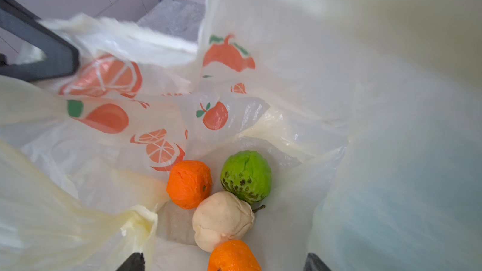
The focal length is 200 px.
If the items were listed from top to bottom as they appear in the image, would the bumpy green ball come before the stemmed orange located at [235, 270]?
yes
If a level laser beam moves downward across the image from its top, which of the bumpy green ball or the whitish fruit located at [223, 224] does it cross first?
the bumpy green ball
